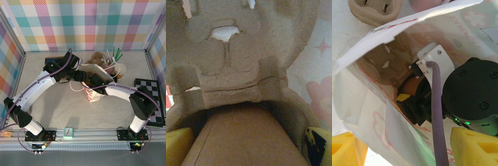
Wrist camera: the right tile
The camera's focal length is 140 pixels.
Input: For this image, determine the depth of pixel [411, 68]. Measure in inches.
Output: 8 inches from the camera.
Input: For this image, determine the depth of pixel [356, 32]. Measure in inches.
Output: 13 inches from the camera.
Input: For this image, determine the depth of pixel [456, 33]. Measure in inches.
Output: 7 inches from the camera.
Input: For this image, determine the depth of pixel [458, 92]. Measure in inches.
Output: 5 inches from the camera.
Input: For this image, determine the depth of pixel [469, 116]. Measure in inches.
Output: 4 inches from the camera.
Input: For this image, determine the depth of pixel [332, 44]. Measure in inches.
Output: 12 inches from the camera.
